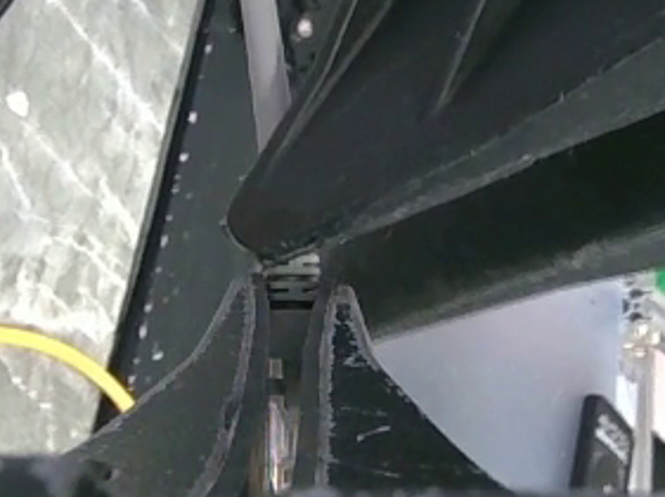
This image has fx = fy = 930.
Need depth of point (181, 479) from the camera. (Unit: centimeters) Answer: 7.5
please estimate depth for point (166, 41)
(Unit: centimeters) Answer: 42.8
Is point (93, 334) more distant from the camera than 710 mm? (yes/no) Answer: no
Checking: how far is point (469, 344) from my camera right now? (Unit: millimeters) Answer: 610
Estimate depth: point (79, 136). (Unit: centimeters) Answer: 38.7
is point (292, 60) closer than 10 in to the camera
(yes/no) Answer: no
